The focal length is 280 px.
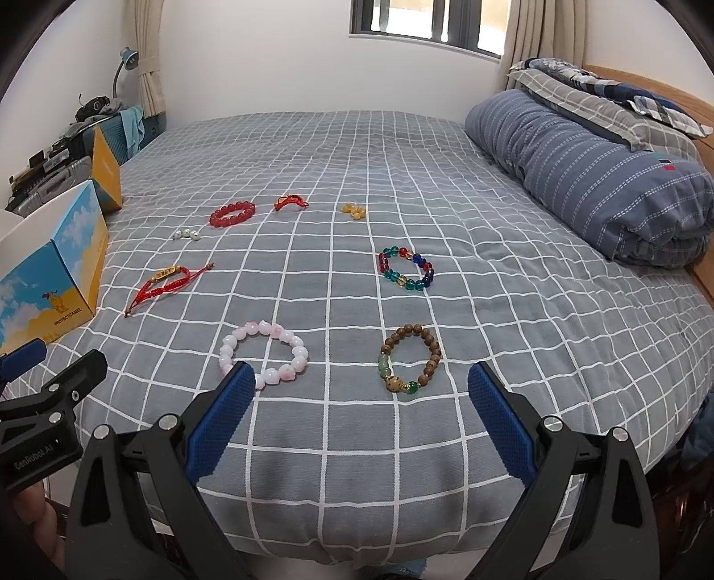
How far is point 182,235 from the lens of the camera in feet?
1.106

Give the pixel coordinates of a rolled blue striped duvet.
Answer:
[593,178]

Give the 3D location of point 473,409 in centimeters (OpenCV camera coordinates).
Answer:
(8.2, 9.0, 18.3)

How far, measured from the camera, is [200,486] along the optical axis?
123 millimetres

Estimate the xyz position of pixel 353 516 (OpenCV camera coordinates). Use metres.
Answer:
(-0.007, 0.139, 0.126)

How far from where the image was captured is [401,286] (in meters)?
0.287

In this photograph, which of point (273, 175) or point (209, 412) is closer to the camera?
point (209, 412)

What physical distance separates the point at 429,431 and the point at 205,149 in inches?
42.74

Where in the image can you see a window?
(424, 22)

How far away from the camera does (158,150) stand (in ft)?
2.714

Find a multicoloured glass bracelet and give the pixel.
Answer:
(406, 270)

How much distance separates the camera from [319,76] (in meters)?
0.940

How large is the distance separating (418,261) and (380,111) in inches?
41.04

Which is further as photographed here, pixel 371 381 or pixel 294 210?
pixel 294 210

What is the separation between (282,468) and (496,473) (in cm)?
14.5

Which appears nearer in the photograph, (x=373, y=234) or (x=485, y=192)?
(x=373, y=234)

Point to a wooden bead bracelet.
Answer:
[410, 359]

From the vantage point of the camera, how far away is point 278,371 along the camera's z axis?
0.190 metres

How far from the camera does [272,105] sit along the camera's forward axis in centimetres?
101.5

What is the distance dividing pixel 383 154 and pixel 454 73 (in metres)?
0.717

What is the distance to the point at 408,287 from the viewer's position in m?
0.284

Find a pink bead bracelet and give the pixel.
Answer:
[263, 357]
